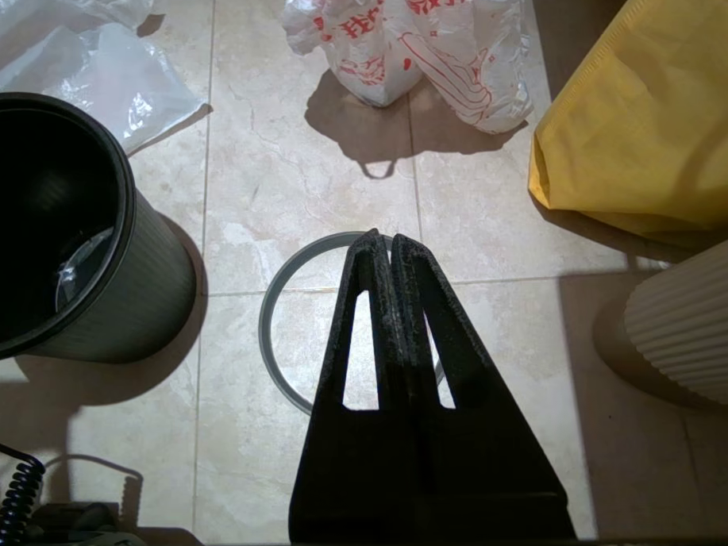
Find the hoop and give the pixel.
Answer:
(284,301)

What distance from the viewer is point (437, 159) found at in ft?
2.411

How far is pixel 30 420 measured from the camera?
643mm

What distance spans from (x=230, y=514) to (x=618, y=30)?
0.677 metres

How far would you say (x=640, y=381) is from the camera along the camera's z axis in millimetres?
630

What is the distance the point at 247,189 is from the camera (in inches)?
28.41

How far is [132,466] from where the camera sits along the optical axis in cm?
62.5

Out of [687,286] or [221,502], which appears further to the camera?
[221,502]

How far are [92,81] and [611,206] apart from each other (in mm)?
752

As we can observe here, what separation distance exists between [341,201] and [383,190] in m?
0.061

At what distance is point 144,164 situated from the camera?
730 millimetres

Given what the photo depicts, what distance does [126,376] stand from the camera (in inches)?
25.81

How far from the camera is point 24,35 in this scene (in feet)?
2.557

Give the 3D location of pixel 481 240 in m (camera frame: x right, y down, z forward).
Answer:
(0.159, -0.044, 0.703)

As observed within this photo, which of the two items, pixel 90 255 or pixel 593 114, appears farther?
pixel 90 255

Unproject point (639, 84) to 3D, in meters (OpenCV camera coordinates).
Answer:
(0.272, -0.186, 0.509)

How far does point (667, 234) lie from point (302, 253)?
18.71 inches
